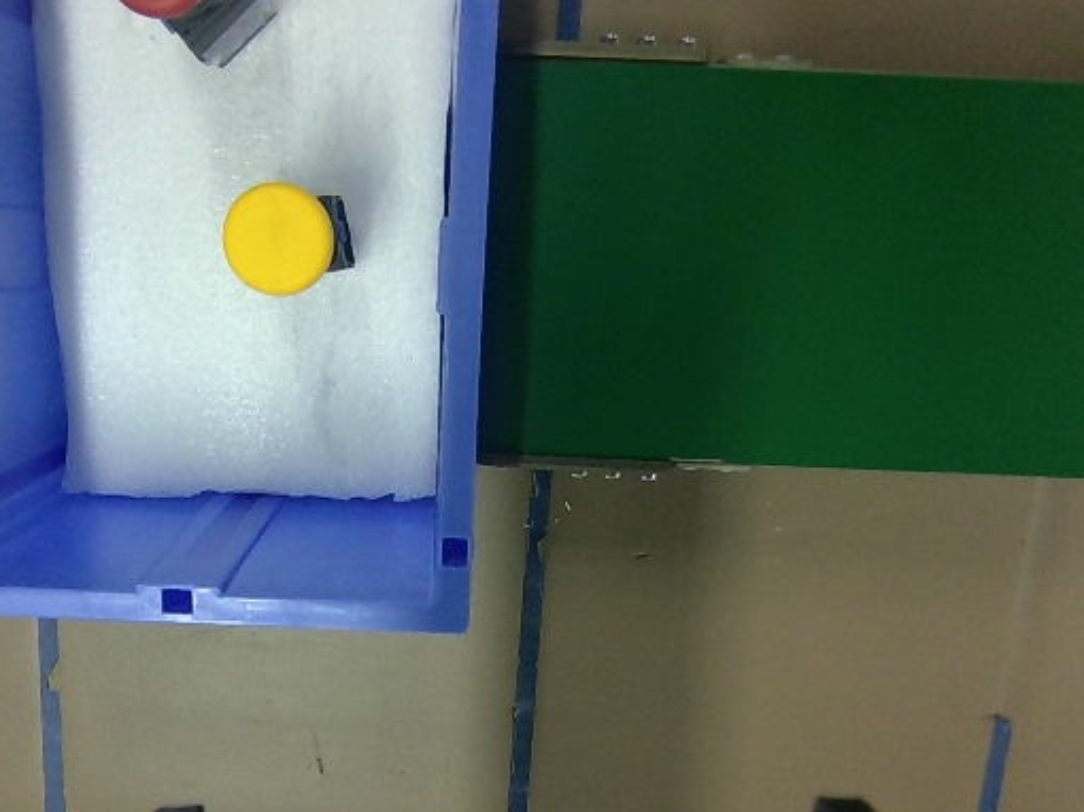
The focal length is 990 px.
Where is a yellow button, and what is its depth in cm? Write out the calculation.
Location: (279, 232)
Opposite edges: (279, 183), (279, 294)
Span in pixels = 294 - 183 = 111 px
Physical span: about 3.7 cm
Depth = focal length * physical span / span in pixels = 990 * 3.7 / 111 = 33.0 cm
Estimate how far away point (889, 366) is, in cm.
38.2
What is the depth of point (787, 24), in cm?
42.2
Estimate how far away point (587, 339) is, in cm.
38.3
